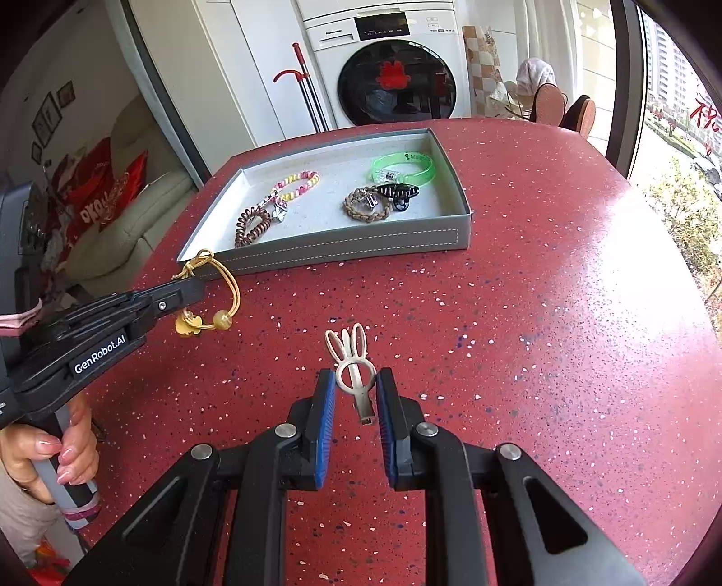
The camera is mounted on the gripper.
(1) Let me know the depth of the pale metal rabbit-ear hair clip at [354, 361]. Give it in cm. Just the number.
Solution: 13
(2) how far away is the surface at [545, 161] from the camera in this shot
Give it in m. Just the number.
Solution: 0.28
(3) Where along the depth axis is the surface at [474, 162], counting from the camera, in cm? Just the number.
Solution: 30
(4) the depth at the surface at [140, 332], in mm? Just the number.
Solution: 109
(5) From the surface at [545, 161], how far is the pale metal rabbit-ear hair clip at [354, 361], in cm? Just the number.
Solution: 38
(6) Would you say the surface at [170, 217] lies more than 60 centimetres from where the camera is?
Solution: yes
